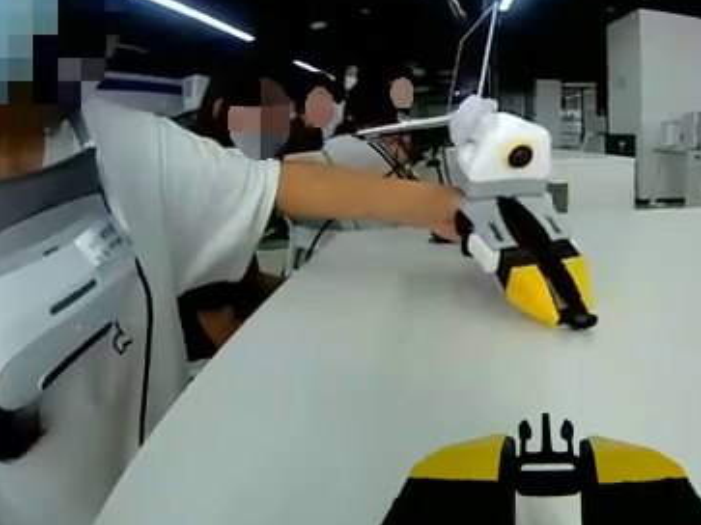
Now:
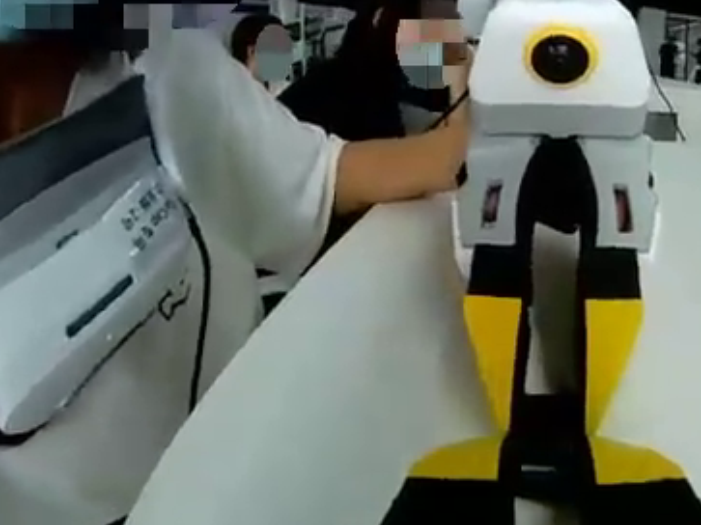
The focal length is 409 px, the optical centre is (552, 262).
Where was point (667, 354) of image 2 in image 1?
[489, 371]
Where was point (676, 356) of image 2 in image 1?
[497, 372]
